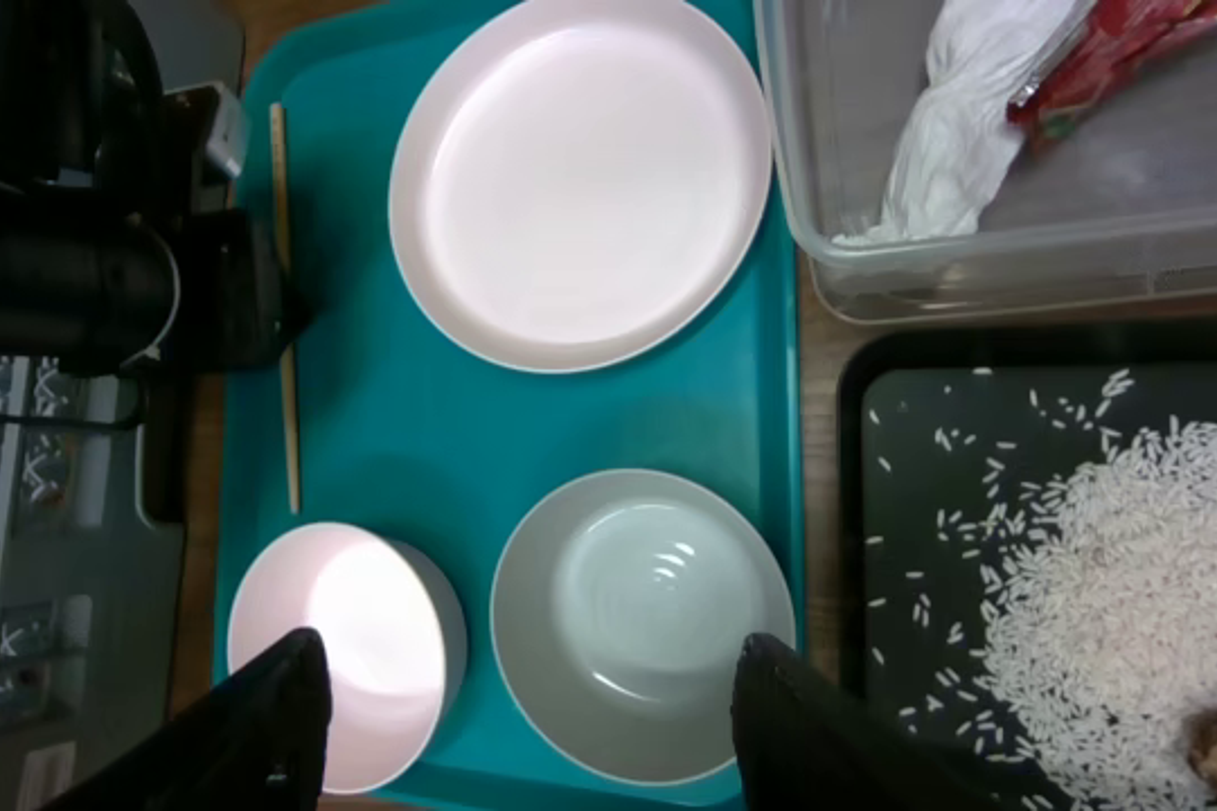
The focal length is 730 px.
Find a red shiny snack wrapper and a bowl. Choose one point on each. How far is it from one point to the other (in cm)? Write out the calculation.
Red shiny snack wrapper: at (1112, 57), depth ≈ 25.2 cm
Bowl: at (636, 577), depth ≈ 32.3 cm
Offset in the image plane ≈ 25.1 cm
Depth offset = 32.3 - 25.2 = 7.1 cm
Straight-line distance = √(offset in the image plane² + depth offset²) = √(25.1² + 7.1²) = 26.1 cm
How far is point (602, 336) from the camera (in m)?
0.342
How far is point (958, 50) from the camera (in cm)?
27.2
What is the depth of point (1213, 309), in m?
0.260
